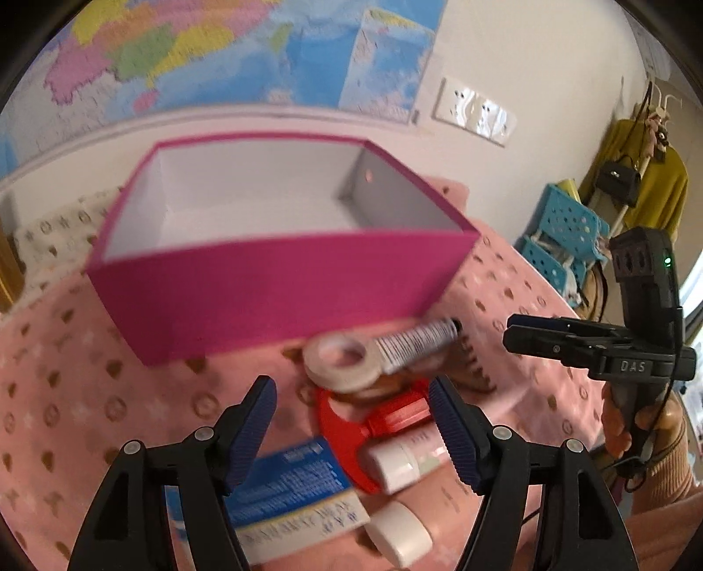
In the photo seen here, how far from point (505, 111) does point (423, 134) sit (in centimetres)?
23.5

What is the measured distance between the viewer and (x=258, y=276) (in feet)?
0.498

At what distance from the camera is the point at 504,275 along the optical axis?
1.258 ft

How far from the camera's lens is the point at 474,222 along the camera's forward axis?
507 mm

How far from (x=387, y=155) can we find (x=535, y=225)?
2.647 ft

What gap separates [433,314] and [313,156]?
10.27 inches

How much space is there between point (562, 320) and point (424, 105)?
0.400m

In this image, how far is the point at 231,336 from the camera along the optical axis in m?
0.184

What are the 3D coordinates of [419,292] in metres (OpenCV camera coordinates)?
(0.061, -0.015, 0.241)

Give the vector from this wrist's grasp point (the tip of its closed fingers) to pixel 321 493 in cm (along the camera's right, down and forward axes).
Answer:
(-1.7, 6.7, -0.6)

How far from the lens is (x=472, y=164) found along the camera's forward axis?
1.617 feet

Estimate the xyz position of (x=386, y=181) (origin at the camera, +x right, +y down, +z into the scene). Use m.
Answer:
(0.044, -0.165, 0.321)

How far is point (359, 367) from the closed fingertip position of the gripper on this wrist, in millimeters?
62

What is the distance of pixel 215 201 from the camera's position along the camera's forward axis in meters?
0.317

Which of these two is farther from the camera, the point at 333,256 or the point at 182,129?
the point at 182,129

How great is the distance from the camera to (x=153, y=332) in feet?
0.478

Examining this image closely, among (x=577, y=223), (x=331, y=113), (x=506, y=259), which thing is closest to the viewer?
(x=331, y=113)

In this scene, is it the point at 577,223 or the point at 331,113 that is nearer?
the point at 331,113

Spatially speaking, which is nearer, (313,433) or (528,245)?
(313,433)

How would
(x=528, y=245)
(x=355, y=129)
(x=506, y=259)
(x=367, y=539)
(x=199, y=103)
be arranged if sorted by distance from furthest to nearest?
(x=528, y=245), (x=506, y=259), (x=355, y=129), (x=199, y=103), (x=367, y=539)

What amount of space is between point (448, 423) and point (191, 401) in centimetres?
17.1

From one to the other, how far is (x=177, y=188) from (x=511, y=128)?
0.669 m

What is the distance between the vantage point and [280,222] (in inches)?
12.85

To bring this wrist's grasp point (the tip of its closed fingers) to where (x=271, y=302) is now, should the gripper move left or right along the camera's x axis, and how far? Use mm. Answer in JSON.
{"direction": "left", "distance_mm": 53}

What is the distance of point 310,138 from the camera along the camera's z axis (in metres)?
0.305

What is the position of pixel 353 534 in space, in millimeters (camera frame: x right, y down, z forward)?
(0, 141, 126)

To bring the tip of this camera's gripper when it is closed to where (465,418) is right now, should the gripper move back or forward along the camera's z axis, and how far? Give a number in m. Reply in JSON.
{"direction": "back", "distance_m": 0.051}
